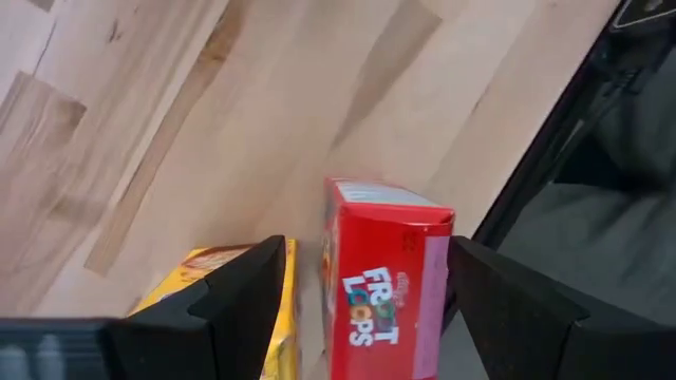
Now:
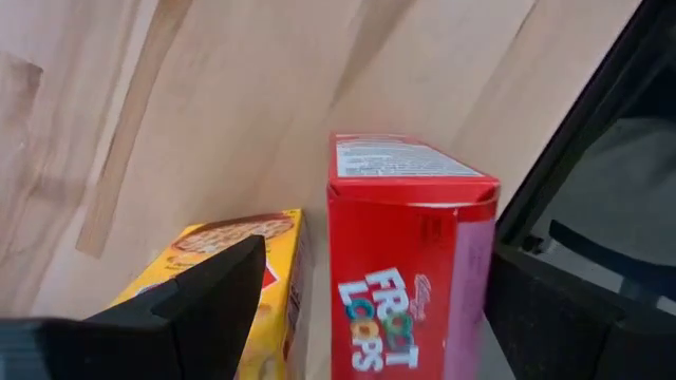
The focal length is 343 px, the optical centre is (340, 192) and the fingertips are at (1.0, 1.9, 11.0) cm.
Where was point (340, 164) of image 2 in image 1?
[345, 195]
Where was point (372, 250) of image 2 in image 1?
[368, 253]
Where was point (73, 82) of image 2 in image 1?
[111, 120]
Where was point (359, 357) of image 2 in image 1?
[355, 335]
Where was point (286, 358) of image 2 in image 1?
[295, 344]
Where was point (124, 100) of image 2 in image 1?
[152, 138]
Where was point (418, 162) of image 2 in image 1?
[400, 197]
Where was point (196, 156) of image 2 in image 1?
[210, 189]
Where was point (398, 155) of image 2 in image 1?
[385, 193]
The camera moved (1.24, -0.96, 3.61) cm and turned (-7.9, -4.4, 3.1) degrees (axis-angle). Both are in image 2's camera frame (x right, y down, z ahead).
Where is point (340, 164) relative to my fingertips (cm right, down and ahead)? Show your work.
In image 1: (345, 195)
Lens distortion: small
Without the rotation = (345, 195) rotated by (7.9, 4.4, -3.1) degrees = (370, 146)
Parallax in x = 370 - 340 = 30 px
Pixels from centre = 370 - 340 = 30 px
Depth = (focal length * move right - pixels from centre * move ahead) / parallax = (343 * 1.24 - 30 * 3.61) / 30 = (425.32 - 108.3) / 30 = 317.02 / 30 = 10.6 cm
Right of the camera = (x - centre x) * depth / focal length = (340 - 340) * 10.6 / 343 = 0.0 cm
Down from the camera = (y - centre y) * depth / focal length = (164 - 192) * 10.6 / 343 = -0.9 cm
Offset = (right, down, depth) - fingertips = (0.0, -0.9, 10.6) - (1.0, 1.9, 11.0) = (-1.0, -2.8, -0.4) cm
Between the fingers? no
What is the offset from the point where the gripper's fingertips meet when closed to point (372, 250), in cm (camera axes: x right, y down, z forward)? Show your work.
In image 1: (368, 253)
Lens distortion: small
Without the rotation = (368, 253) rotated by (7.9, 4.4, -3.1) degrees = (396, 203)
Parallax in y = 203 - 250 = -47 px
Pixels from centre = 203 - 192 = 11 px
Depth = (focal length * move down - pixels from centre * move ahead) / parallax = (343 * (-0.96) - 11 * 3.61) / (-47) = (-329.28 - 39.71) / (-47) = -368.99 / (-47) = 7.9 cm
Right of the camera = (x - centre x) * depth / focal length = (372 - 340) * 7.9 / 343 = 0.7 cm
Down from the camera = (y - centre y) * depth / focal length = (250 - 192) * 7.9 / 343 = 1.3 cm
Offset = (right, down, depth) - fingertips = (0.7, 1.3, 7.9) - (1.0, 1.9, 11.0) = (-0.3, -0.6, -3.1) cm
Between the fingers? maybe
